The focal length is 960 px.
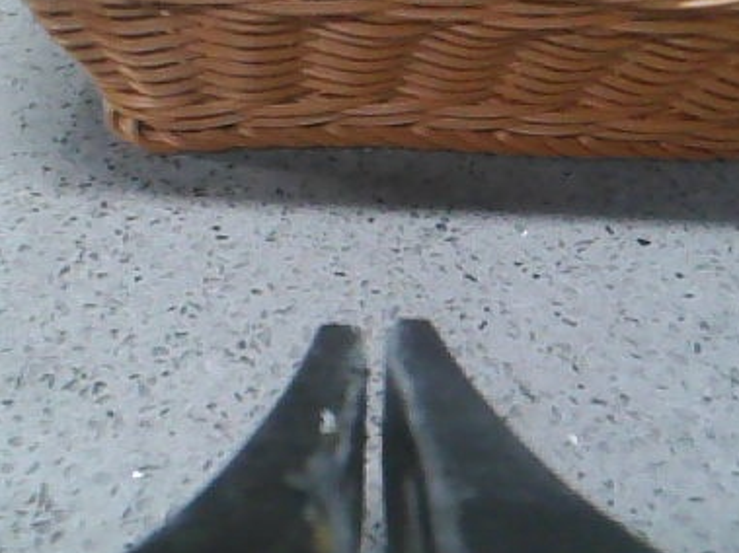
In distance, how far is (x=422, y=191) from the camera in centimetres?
22.3

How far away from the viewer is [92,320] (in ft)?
0.607

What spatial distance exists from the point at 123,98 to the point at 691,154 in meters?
0.137

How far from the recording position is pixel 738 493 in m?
0.168

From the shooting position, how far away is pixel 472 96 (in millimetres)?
211

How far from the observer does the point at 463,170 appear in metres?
0.230

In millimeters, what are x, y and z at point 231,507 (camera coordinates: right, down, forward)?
(-10, 17, 73)

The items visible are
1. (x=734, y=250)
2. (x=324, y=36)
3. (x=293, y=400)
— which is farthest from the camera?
(x=734, y=250)

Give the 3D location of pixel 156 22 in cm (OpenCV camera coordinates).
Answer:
(-4.1, -4.9, 18.3)

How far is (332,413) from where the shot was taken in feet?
0.292

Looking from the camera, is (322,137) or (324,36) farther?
(322,137)

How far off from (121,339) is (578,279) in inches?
3.69

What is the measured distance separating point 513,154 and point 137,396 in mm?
110

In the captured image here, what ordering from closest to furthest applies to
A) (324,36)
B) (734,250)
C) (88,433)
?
(88,433) → (324,36) → (734,250)

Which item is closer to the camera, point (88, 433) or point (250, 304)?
point (88, 433)

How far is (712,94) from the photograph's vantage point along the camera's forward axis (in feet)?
0.685

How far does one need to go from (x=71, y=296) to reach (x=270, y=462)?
0.119 meters

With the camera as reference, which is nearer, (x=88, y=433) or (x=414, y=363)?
(x=414, y=363)

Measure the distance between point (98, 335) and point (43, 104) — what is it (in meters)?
0.082

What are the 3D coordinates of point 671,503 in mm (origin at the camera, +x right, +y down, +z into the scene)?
(50, 37, 166)

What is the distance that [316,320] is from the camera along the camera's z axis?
0.190 meters

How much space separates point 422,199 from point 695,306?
0.207 ft

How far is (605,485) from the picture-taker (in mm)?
167
